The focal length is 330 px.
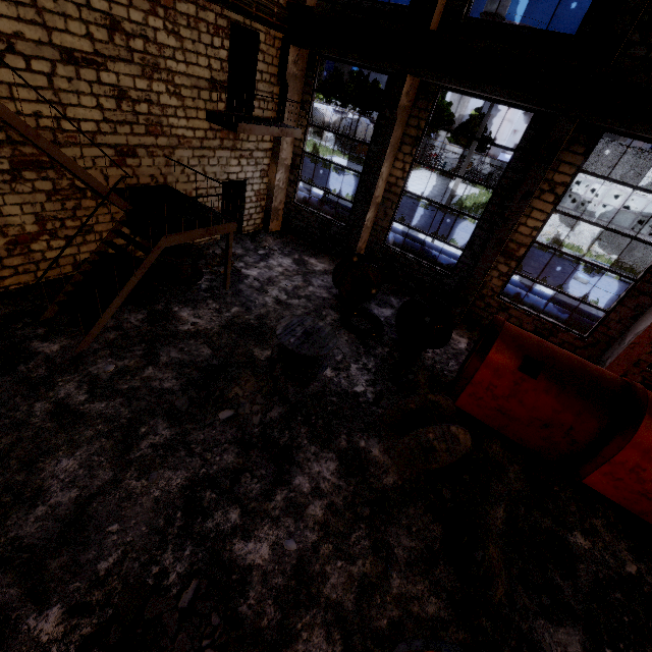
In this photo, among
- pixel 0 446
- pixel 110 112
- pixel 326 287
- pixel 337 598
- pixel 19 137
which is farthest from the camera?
pixel 326 287

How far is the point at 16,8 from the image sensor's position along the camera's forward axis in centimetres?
596

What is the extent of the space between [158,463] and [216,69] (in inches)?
415

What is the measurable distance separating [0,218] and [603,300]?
26.6 meters

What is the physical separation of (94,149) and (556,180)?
12.2 metres

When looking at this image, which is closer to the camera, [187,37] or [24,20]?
[24,20]

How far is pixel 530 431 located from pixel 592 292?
692 inches

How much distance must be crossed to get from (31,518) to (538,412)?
30.3ft

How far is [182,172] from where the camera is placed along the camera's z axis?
33.5 feet

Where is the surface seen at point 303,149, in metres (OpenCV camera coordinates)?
(-0.91, -7.02, 12.95)

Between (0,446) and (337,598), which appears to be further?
(0,446)

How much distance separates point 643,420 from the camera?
6445 mm

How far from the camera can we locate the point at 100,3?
6.82m

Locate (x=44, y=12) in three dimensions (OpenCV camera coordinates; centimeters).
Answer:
(-541, -601, 626)

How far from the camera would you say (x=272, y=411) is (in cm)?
694

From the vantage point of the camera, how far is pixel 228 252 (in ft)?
30.9

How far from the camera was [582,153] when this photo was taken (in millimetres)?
8578

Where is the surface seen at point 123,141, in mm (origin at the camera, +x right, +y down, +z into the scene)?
(-5229, -4781, 8430)

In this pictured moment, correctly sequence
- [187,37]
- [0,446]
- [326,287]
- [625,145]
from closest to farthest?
[0,446]
[187,37]
[326,287]
[625,145]

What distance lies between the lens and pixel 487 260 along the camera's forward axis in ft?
33.1

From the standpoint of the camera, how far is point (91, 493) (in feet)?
16.3

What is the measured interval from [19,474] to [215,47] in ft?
36.1

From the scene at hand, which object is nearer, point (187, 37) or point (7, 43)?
point (7, 43)
